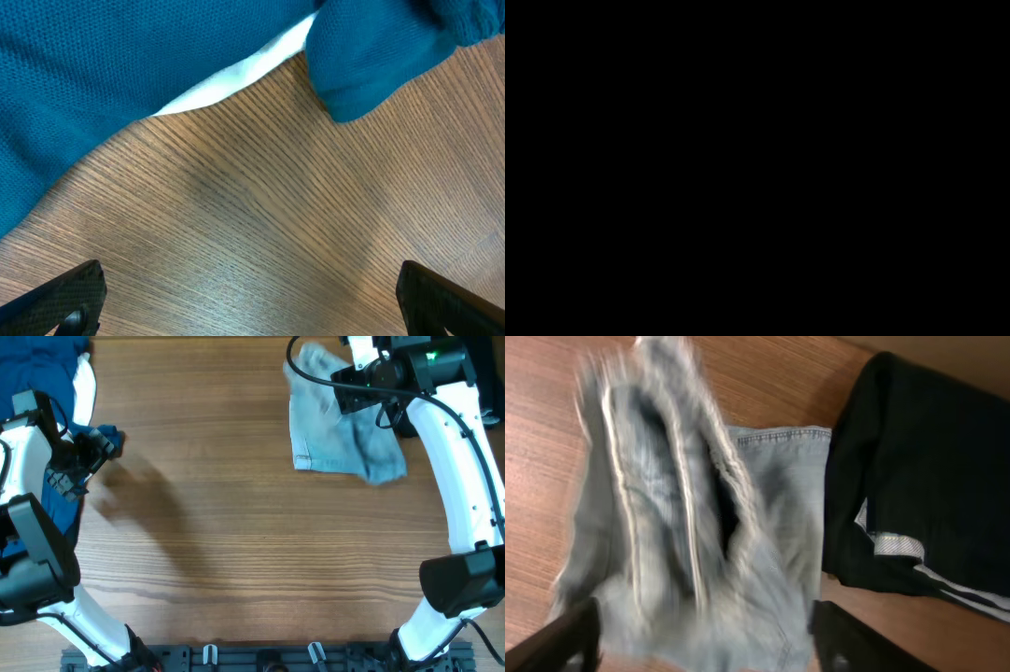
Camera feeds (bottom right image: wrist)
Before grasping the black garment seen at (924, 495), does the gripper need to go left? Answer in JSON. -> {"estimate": false}
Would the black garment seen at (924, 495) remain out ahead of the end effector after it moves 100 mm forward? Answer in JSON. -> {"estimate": true}
